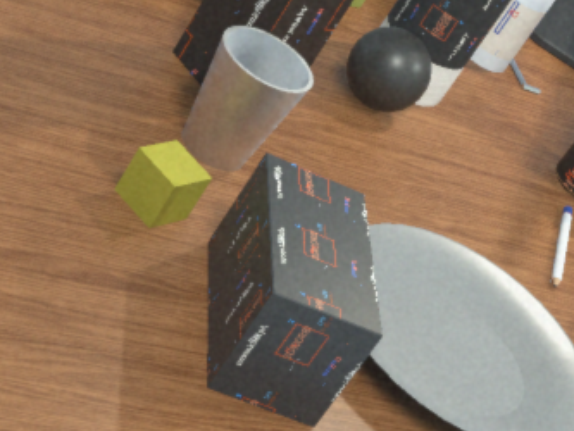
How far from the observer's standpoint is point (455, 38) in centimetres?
129.1

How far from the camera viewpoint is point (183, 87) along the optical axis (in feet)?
3.809

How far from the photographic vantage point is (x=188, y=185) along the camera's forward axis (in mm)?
1006

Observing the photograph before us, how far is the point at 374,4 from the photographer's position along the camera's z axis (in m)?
1.434

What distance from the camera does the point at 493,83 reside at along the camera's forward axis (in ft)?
4.712

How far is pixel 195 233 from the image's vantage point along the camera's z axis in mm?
1033

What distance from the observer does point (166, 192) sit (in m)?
0.999
